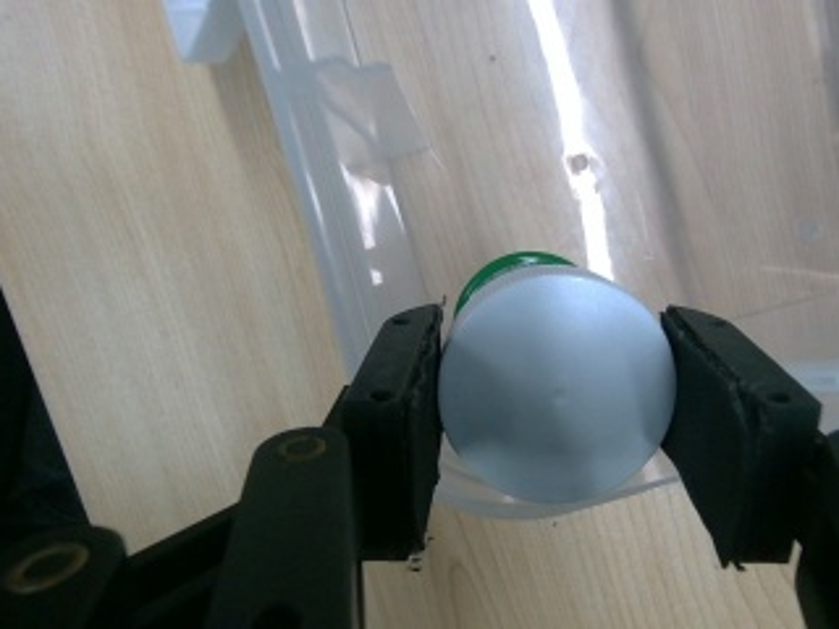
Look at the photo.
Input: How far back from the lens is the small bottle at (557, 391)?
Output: 0.089 metres
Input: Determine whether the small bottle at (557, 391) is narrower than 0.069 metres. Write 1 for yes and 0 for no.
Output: 1
